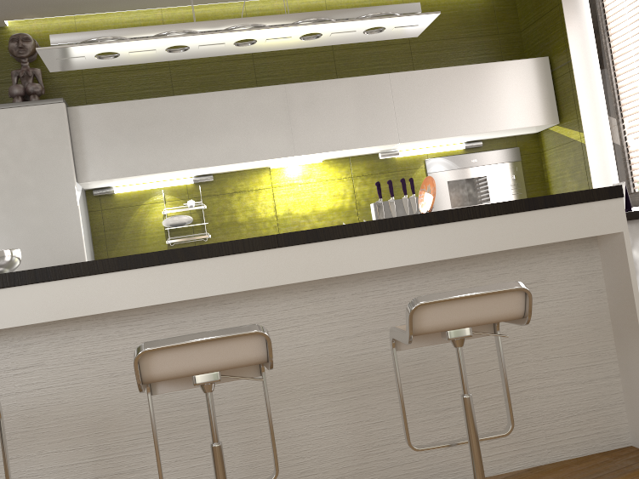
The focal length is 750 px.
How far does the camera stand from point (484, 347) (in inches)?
127

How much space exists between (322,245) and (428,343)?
1.81 ft

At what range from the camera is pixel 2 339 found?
2881 millimetres

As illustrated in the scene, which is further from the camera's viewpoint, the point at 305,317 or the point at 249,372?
the point at 305,317

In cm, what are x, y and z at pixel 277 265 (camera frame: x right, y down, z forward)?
(-16, 10, 288)

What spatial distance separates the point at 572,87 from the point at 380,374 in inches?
95.5

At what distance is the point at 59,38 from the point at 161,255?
40.4 inches

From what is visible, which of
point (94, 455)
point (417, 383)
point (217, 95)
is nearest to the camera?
point (94, 455)

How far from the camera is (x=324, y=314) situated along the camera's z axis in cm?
311

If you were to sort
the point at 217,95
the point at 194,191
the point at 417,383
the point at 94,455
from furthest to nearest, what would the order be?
1. the point at 194,191
2. the point at 217,95
3. the point at 417,383
4. the point at 94,455

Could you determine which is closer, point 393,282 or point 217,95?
point 393,282

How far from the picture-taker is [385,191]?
486 cm

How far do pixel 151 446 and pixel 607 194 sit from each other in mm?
2110

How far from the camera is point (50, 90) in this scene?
4.51 meters

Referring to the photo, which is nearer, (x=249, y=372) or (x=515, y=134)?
(x=249, y=372)

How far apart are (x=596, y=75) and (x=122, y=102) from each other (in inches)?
111

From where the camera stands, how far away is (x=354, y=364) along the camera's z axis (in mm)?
3122

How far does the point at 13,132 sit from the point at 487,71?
2799mm

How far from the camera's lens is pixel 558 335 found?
10.8 ft

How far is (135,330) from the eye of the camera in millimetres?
2971

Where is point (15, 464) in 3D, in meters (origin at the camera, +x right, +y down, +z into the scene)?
(-1.15, 0.85, 2.87)

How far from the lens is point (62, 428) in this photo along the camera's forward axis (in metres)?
2.90

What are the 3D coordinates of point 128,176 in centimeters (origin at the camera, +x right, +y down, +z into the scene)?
(-108, -35, 425)
